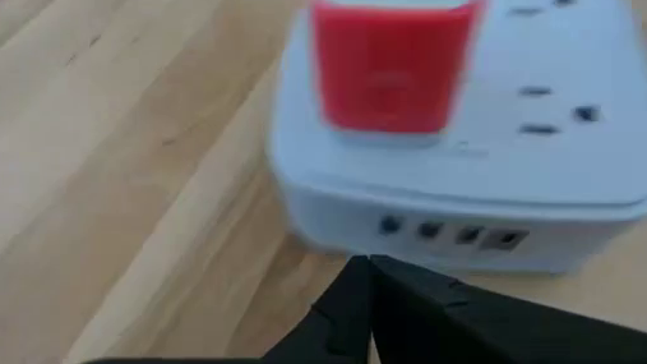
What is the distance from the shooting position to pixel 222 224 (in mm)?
141

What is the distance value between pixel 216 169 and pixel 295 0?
100 mm

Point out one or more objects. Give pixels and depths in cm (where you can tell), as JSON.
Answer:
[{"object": "red charger", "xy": [389, 51]}, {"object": "white power strip", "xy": [466, 160], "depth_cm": 10.1}]

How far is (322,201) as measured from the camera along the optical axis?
0.342ft

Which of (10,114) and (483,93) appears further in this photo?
(10,114)

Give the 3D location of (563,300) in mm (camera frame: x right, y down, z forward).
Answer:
(71, 35, 120)

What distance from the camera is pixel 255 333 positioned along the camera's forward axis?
12.1 cm

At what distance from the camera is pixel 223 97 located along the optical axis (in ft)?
0.566

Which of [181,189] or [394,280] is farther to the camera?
[181,189]

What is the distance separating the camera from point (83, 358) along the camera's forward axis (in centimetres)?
12.1

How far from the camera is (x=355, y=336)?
0.204 feet

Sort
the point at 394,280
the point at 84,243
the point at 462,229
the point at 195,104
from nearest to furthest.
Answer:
the point at 394,280
the point at 462,229
the point at 84,243
the point at 195,104

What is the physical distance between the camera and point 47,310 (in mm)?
129

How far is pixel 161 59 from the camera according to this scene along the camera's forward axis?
18.7 cm

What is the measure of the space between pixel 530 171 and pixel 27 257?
15.9 centimetres

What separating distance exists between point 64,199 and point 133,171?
2.6cm

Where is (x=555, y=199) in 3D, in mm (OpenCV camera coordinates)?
(54, 4, 96)

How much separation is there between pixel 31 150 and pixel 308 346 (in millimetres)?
160
